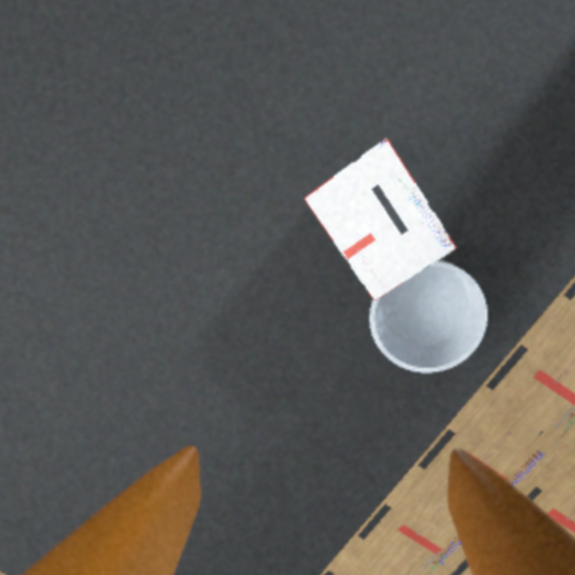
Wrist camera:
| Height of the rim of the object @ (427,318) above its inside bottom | 4.5 centimeters |
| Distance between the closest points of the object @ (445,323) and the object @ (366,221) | 0.9 centimeters |
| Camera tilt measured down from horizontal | 74° |
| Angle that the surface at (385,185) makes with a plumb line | 90° |
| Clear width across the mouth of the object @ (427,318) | 8.7 centimeters |
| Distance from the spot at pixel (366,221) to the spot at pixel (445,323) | 18.8 centimeters |
